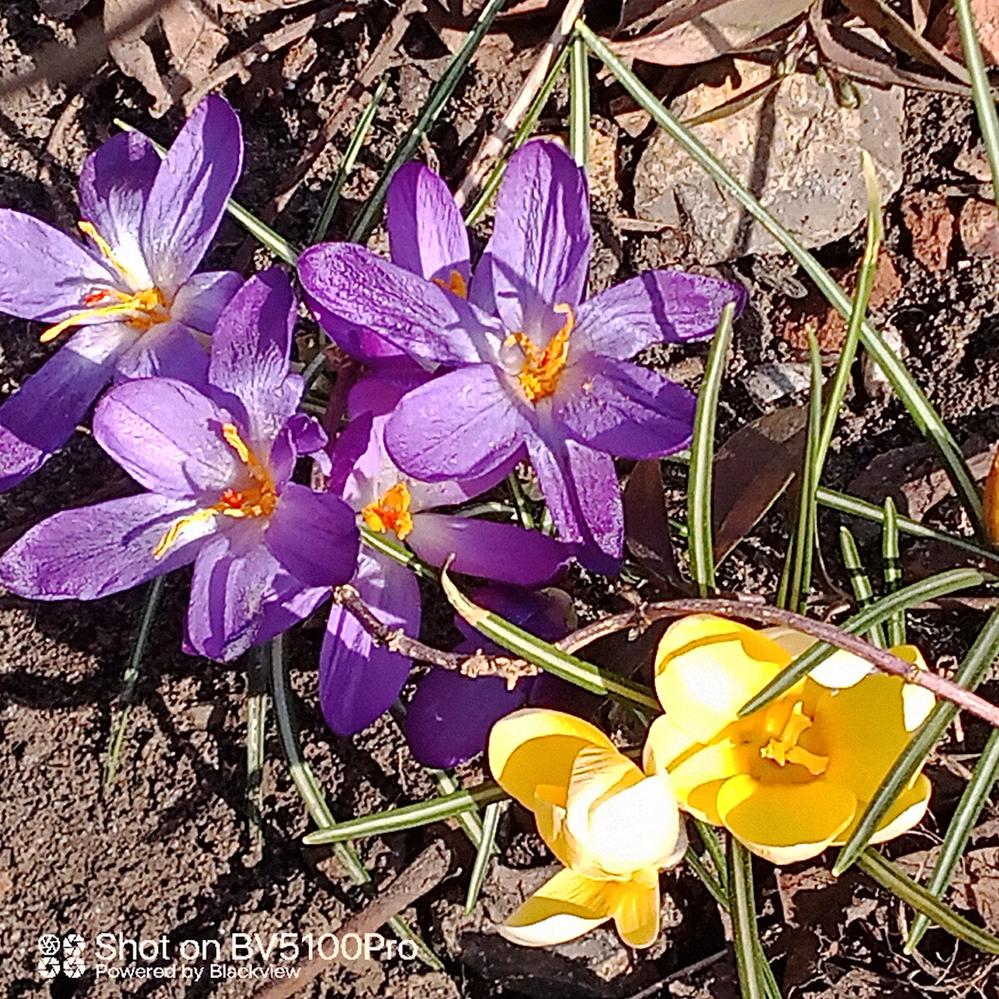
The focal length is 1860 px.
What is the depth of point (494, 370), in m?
0.361
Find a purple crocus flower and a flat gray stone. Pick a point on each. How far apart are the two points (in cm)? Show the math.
Purple crocus flower: at (529, 351), depth ~ 36.4 cm
Flat gray stone: at (773, 163), depth ~ 47.8 cm
Difference across the image ~ 8.6 cm
Depth difference = 47.8 - 36.4 = 11.4 cm
Straight-line distance = sqrt(difference across the image**2 + depth difference**2) = sqrt(8.6**2 + 11.4**2) = 14.3 cm
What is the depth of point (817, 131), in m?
0.478
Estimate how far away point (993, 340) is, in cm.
46.6
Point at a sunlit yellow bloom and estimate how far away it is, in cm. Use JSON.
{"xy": [784, 740], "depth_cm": 34.3}
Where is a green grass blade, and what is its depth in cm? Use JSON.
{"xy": [816, 273], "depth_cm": 36.9}
